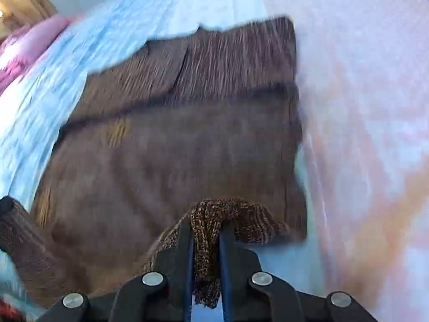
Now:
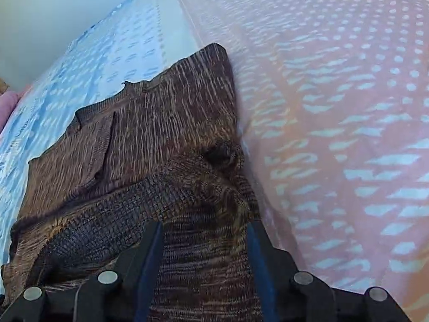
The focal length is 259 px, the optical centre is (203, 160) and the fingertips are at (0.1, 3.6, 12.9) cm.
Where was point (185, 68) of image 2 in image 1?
[258, 29]
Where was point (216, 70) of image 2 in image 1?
[284, 36]
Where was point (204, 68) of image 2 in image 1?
[274, 33]
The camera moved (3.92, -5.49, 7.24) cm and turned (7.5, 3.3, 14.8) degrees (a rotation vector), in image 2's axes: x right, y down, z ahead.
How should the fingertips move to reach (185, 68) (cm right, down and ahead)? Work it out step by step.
Same point in image 1: (258, 29)
Lens distortion: too large to triangulate
Depth by eye ≈ 32.4 cm
Right of the camera ≈ -2.4 cm
Down from the camera ≈ -12.0 cm
From the fingertips = (right, down, depth) − fingertips = (-2.4, -12.0, 32.4) − (0.1, 3.6, 12.9) = (-2.5, -15.6, 19.5) cm
Between the fingers? no
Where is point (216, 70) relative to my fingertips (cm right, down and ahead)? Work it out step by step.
Same point in image 1: (284, 36)
Lens distortion: too large to triangulate
Depth by eye ≈ 29.4 cm
Right of the camera ≈ 1.6 cm
Down from the camera ≈ -10.8 cm
From the fingertips = (right, down, depth) − fingertips = (1.6, -10.8, 29.4) − (0.1, 3.6, 12.9) = (1.5, -14.4, 16.5) cm
Between the fingers? no
